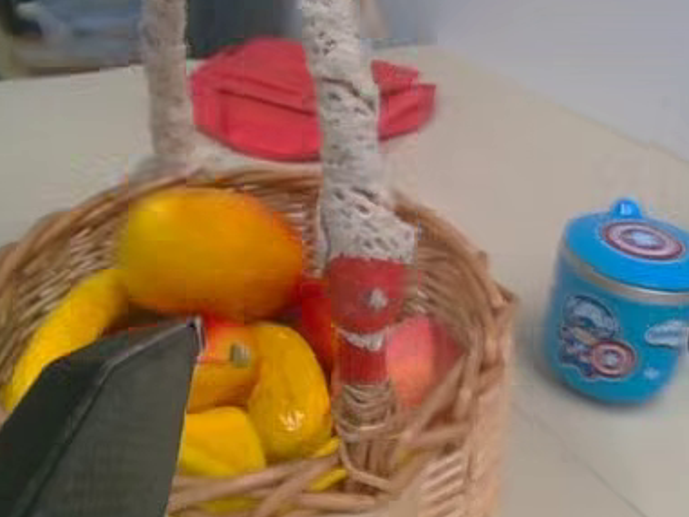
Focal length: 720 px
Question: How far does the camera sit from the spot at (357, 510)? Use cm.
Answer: 17.3 cm

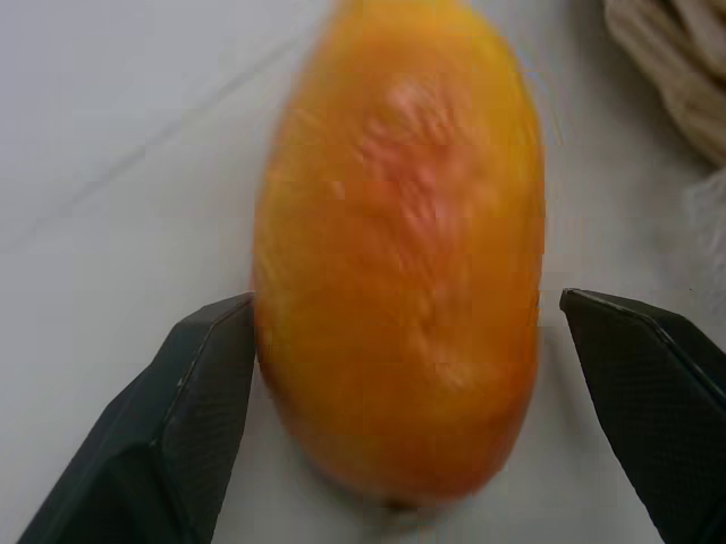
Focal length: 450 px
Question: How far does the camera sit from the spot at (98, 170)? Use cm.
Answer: 12.8 cm

